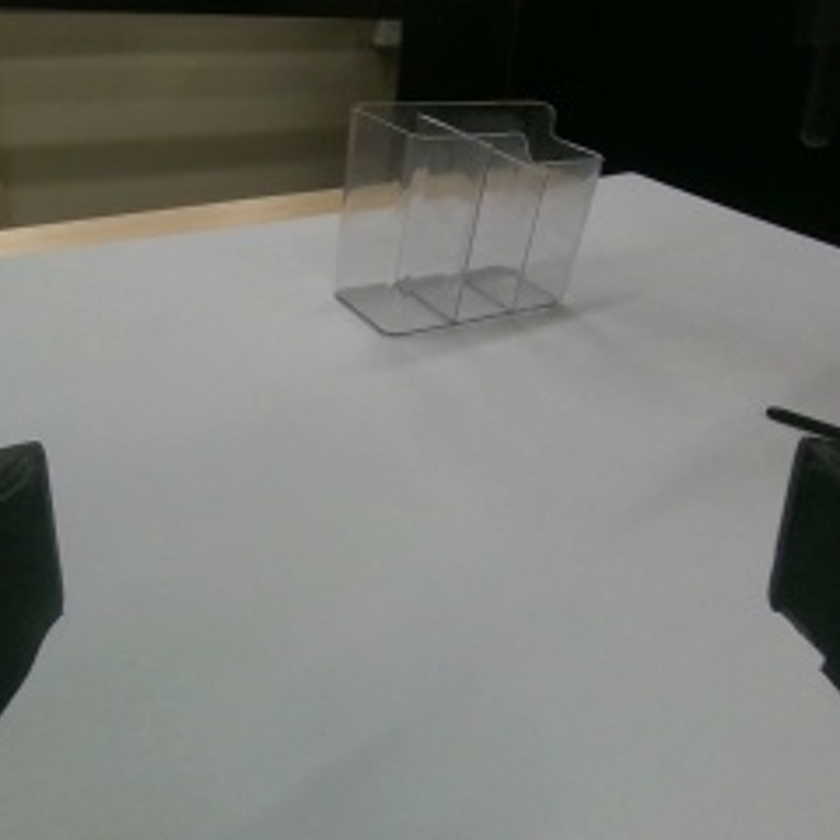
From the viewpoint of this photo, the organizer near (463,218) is 36.8 centimetres away.
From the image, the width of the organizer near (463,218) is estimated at 13.3 centimetres.
